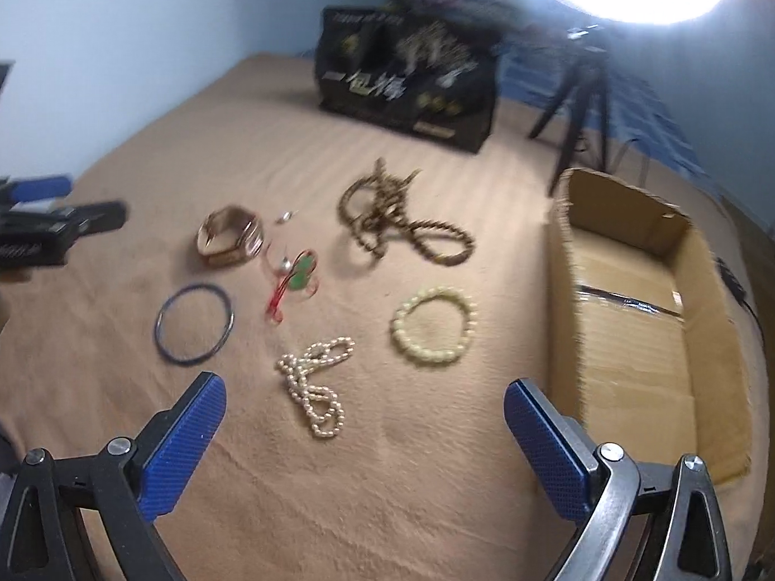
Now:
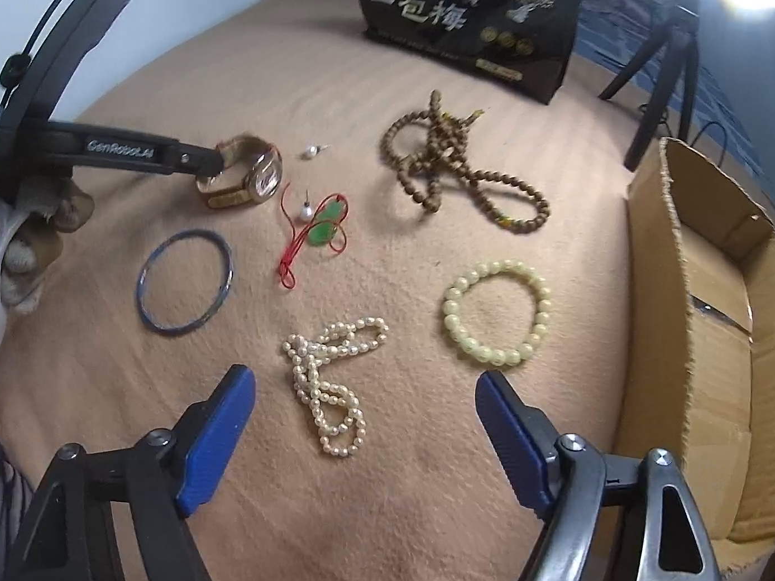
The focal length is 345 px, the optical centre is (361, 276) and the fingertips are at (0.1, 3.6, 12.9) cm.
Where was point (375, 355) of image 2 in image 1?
[346, 363]
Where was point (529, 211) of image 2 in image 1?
[457, 247]
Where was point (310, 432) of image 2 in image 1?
[304, 423]
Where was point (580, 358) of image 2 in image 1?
[505, 351]
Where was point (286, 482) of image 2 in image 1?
[289, 462]
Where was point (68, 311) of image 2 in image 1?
[93, 354]
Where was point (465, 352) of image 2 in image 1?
[412, 355]
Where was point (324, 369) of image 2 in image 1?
[310, 376]
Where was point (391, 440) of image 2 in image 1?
[364, 423]
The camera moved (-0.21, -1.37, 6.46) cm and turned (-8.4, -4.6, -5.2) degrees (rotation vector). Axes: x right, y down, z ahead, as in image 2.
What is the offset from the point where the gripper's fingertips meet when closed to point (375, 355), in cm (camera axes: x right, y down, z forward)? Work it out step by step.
Match in image 1: (346, 363)
Lens distortion: small
Corrected for the turn = (346, 363) rotated by (8.4, 4.6, 5.2) degrees = (368, 310)
Parallax in y = 310 - 355 = -45 px
Pixels from centre = 310 - 276 = 34 px
Depth = (focal length * move down - pixels from centre * move ahead) / parallax = (345 * (-1.37) - 34 * 6.46) / (-45) = (-472.65 - 219.64) / (-45) = -692.29 / (-45) = 15.4 cm
Right of the camera = (x - centre x) * depth / focal length = (375 - 361) * 15.4 / 345 = 0.6 cm
Down from the camera = (y - centre y) * depth / focal length = (355 - 276) * 15.4 / 345 = 3.5 cm
From the fingertips = (right, down, depth) - fingertips = (0.6, 3.5, 15.4) - (0.1, 3.6, 12.9) = (0.5, -0.1, 2.5) cm
Is that point where the fingertips would close? no
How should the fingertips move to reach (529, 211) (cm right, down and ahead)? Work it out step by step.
Match in image 1: (457, 247)
Lens distortion: too large to triangulate
Depth by eye ≈ 20.3 cm
Right of the camera ≈ 10.9 cm
Down from the camera ≈ -4.3 cm
From the fingertips = (right, down, depth) - fingertips = (10.9, -4.3, 20.3) - (0.1, 3.6, 12.9) = (10.8, -7.9, 7.4) cm
Is that point where the fingertips would close? no
